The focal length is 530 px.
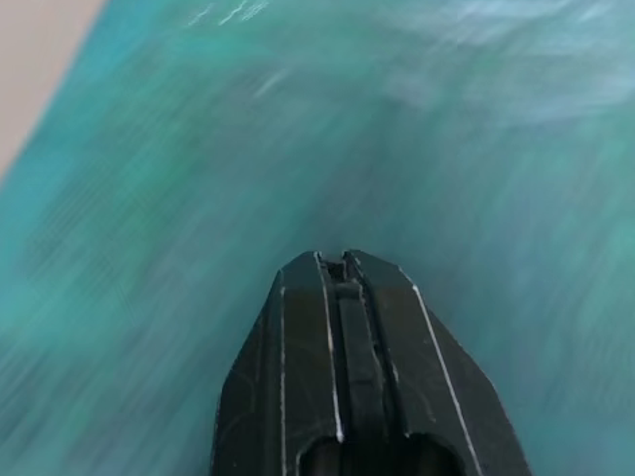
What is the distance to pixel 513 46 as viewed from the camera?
0.126 metres

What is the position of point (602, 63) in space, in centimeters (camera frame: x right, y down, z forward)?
(6.7, -4.1, 12.7)

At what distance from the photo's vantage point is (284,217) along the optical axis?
106 mm

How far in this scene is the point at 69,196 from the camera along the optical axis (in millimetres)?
102

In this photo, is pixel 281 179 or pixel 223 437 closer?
pixel 223 437

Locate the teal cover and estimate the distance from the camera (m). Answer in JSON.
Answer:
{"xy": [258, 100], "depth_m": 0.115}

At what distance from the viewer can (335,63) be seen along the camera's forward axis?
120 millimetres

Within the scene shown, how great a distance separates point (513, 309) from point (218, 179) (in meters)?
0.062

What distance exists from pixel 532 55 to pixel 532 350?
0.228ft

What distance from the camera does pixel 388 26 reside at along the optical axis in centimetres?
12.5

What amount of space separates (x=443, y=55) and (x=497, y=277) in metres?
0.054

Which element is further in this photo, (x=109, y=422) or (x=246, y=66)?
(x=246, y=66)

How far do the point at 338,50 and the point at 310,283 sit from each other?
67 mm

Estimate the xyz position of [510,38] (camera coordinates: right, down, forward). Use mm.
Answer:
(46, -47, 127)

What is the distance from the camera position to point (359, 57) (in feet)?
0.399

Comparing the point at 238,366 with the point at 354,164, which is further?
the point at 354,164

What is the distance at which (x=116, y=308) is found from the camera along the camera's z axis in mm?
93

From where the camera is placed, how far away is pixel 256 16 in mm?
123
